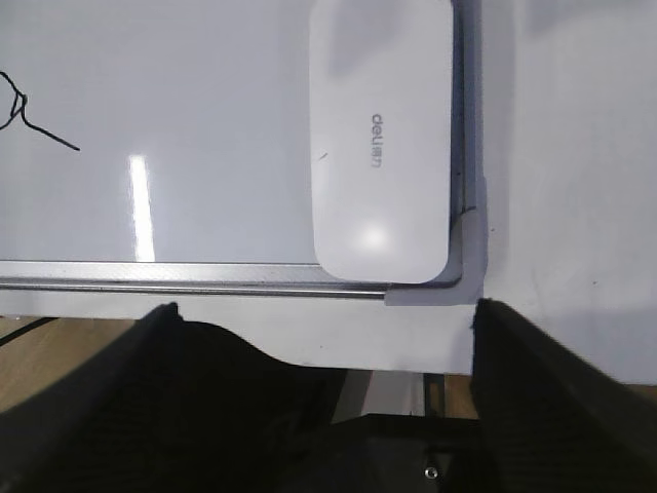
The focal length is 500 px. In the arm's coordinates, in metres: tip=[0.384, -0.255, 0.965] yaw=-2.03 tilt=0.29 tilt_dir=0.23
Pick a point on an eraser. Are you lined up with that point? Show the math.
Eraser: pixel (382, 144)
Where the gripper would land: (366, 236)
Offset right in the picture ≈ 0.006 m
Offset up in the picture ≈ 0.041 m
Picture right, in the arm's axes = (cos(yaw), sin(yaw)) = (cos(-2.03), sin(-2.03)) = (-0.443, -0.896)
Picture up, in the arm's axes = (-sin(yaw), cos(yaw)) = (0.896, -0.443)
Move = offset right · picture right + offset up · picture up = 0.006 · (-0.443, -0.896) + 0.041 · (0.896, -0.443) = (0.034, -0.024) m
Target = tip + move = (0.384, -0.255) + (0.034, -0.024) = (0.418, -0.279) m
Length of the move = √(0.034² + (-0.024)²) = 0.042 m
Lined up (within 0.02 m)? 0.042 ≥ 0.02, so no
